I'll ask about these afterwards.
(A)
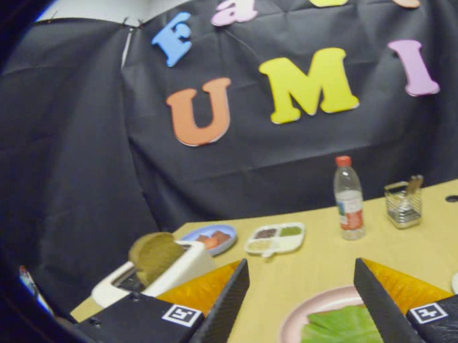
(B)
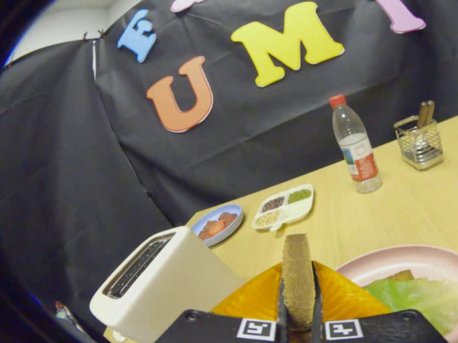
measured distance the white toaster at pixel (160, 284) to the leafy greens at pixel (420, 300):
0.260 m
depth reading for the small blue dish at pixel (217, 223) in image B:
0.615 m
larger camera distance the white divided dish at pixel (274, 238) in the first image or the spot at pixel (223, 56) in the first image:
The spot at pixel (223, 56) in the first image
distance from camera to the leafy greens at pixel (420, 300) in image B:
0.108 m
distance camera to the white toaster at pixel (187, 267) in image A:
0.266 m
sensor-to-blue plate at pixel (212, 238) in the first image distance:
0.672 m
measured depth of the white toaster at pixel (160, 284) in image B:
0.190 m
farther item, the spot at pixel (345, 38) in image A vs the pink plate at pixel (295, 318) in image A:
The spot at pixel (345, 38) in image A
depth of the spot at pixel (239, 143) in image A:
0.911 m
